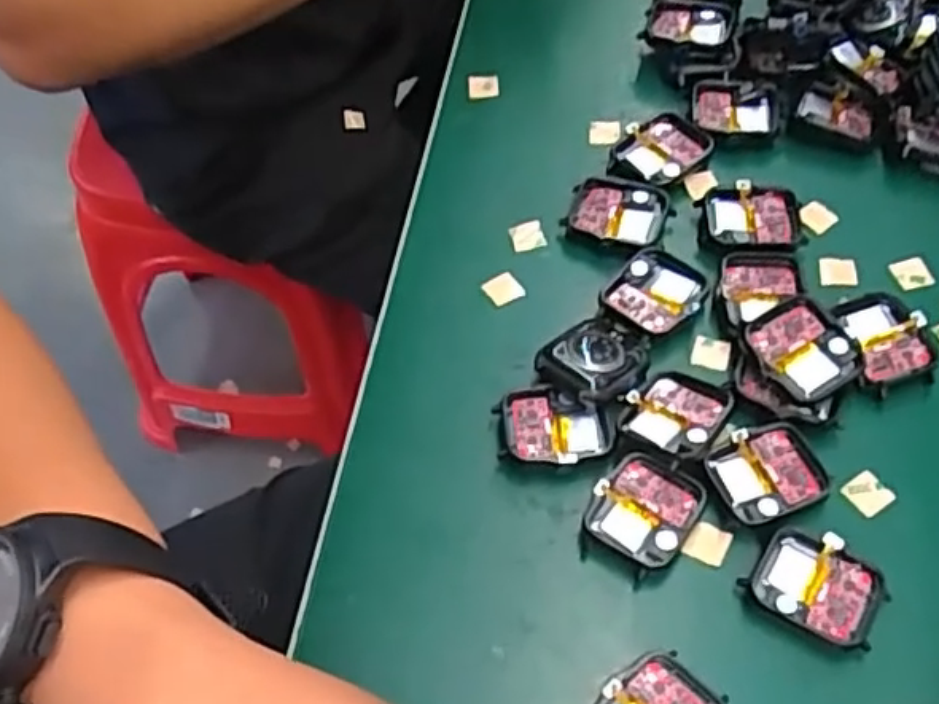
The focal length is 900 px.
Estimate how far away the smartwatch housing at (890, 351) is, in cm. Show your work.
Edge pixels: (848, 300), (883, 397)
Physical size ≈ 4.4 cm
Apparent size = √((883 - 848)² + (397 - 300)²) = 103 px
Depth = focal length · physical size / apparent size = 900 · 4.4 / 103 = 38.4 cm
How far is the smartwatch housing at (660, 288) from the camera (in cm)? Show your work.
Edge pixels: (618, 273), (695, 318)
Physical size ≈ 4.0 cm
Apparent size = √((695 - 618)² + (318 - 273)²) = 89 px
Depth = focal length · physical size / apparent size = 900 · 4.0 / 89 = 40.4 cm
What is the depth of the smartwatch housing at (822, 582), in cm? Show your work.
Edge pixels: (740, 579), (868, 649)
Physical size ≈ 5.4 cm
Apparent size = √((868 - 740)² + (649 - 579)²) = 146 px
Depth = focal length · physical size / apparent size = 900 · 5.4 / 146 = 33.3 cm
